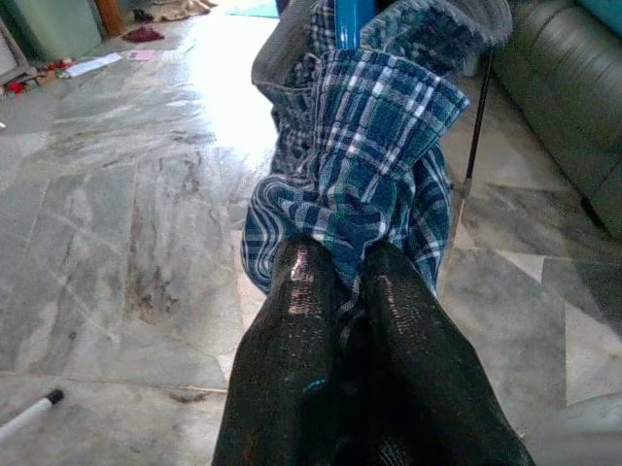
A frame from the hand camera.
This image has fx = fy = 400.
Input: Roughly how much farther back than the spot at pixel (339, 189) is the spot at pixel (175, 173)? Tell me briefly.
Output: About 128.4 centimetres further away.
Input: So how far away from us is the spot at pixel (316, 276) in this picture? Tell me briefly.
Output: Depth: 7.3 centimetres.
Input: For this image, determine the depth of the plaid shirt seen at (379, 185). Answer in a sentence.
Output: It's about 8.6 centimetres away.
